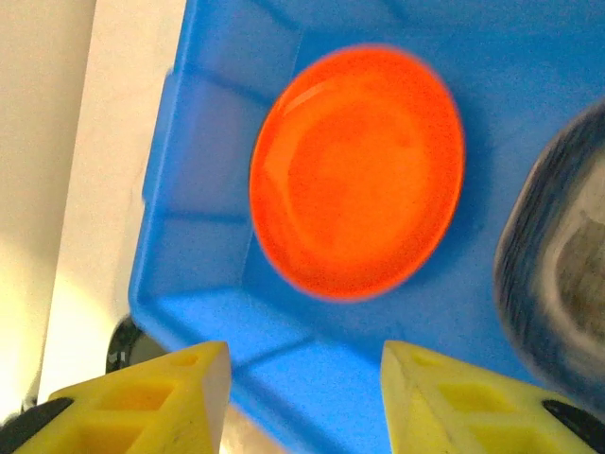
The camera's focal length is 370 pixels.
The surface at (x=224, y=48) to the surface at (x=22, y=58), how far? 44 centimeters
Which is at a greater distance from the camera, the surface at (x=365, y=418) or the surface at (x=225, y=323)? the surface at (x=225, y=323)
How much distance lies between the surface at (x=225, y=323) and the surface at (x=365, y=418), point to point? 11 centimeters
